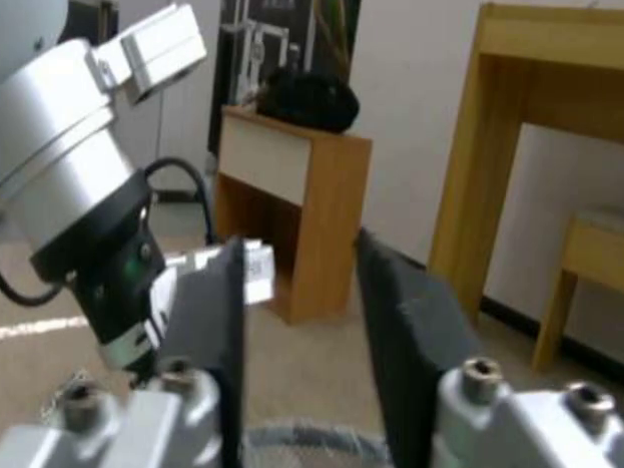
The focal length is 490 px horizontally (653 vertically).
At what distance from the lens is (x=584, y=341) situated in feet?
5.514

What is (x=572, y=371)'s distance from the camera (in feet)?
5.158

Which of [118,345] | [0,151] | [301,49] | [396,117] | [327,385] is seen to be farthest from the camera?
[301,49]

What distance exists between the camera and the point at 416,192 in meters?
2.204

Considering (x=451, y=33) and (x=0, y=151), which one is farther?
(x=451, y=33)

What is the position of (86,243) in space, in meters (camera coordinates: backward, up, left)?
(-0.233, -0.003, 0.112)

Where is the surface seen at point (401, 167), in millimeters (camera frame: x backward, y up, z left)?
(-2260, 220, -394)

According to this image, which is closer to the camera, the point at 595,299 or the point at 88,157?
the point at 88,157

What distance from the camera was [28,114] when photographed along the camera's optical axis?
0.701 feet

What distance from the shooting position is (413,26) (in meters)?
2.208

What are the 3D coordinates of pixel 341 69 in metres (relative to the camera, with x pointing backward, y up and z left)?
(-3.000, 0.732, -0.166)

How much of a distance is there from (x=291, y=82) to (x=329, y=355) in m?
0.618

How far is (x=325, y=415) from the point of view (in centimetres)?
110.7

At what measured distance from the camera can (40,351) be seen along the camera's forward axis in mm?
1098

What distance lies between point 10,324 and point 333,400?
0.831m

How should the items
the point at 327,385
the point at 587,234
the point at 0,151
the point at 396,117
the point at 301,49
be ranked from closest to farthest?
1. the point at 0,151
2. the point at 327,385
3. the point at 587,234
4. the point at 396,117
5. the point at 301,49

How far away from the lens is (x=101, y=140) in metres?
0.236

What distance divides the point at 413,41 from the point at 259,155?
3.303 ft

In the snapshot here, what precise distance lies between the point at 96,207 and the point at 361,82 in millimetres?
2272

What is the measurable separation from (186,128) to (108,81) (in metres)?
2.294

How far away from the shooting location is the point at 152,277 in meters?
0.257

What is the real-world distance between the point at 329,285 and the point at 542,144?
85.9 cm

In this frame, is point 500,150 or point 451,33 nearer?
point 500,150
